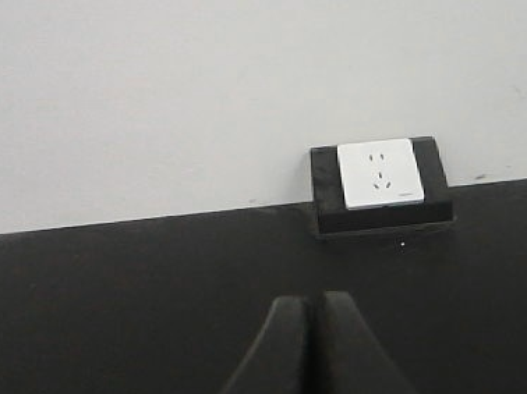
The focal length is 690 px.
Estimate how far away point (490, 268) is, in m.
0.647
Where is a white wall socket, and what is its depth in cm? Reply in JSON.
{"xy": [379, 170], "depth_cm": 75.7}
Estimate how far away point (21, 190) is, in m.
0.793
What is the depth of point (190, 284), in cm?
66.5
